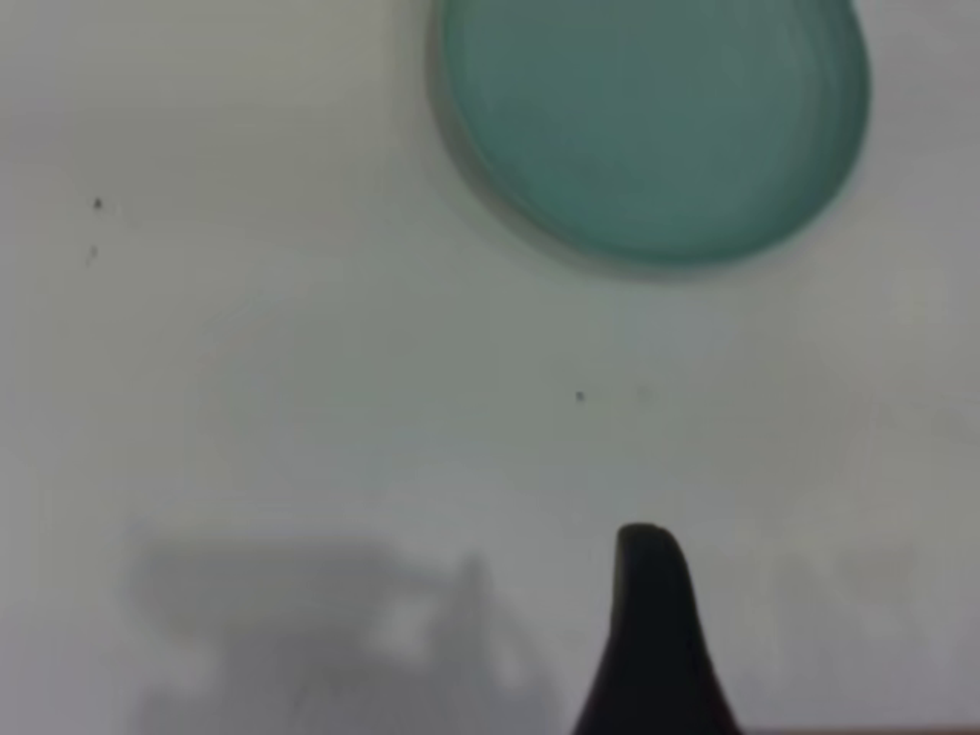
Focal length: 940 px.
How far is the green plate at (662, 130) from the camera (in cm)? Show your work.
True span ≈ 18.1 cm
Edge pixels: (467, 132), (864, 132)
Apparent span = 864 - 467 = 397 px
Distance from the camera = focal length * true span / apparent span = 940 * 18.1 / 397 = 42.9 cm
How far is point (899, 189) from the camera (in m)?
0.445
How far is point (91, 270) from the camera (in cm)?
37.4
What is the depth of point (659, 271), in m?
0.416
